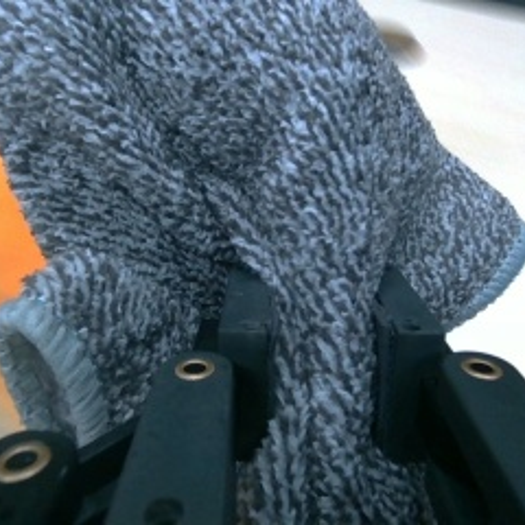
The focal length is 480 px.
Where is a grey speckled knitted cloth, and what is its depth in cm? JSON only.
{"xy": [215, 138], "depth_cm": 8.5}
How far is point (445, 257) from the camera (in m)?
0.106
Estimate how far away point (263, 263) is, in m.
0.086
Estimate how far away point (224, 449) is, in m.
0.055
